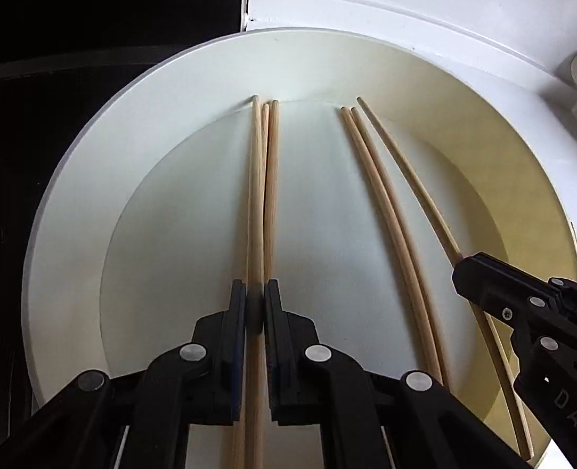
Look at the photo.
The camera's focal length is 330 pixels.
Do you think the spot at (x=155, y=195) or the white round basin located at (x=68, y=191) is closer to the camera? the white round basin located at (x=68, y=191)
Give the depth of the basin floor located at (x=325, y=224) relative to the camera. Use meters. 0.186 meters
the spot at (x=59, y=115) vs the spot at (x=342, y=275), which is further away the spot at (x=59, y=115)
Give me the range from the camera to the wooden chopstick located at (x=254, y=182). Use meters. 0.181 meters
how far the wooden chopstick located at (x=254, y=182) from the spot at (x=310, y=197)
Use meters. 0.034 meters
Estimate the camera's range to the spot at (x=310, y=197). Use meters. 0.191 meters
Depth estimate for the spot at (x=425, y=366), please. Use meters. 0.164 meters
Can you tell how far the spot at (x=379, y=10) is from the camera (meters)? 0.279 meters
